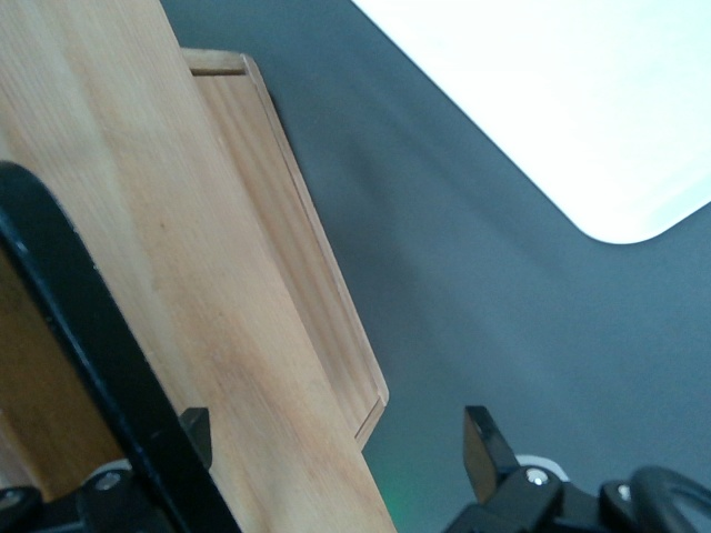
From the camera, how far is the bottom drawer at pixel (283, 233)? That's 0.336 meters.
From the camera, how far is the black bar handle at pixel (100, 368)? That's 0.089 meters.
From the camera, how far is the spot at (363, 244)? That's 0.374 meters.
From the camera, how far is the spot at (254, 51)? That's 0.347 meters.
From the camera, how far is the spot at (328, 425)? That's 0.198 meters.
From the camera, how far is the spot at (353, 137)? That's 0.339 meters.
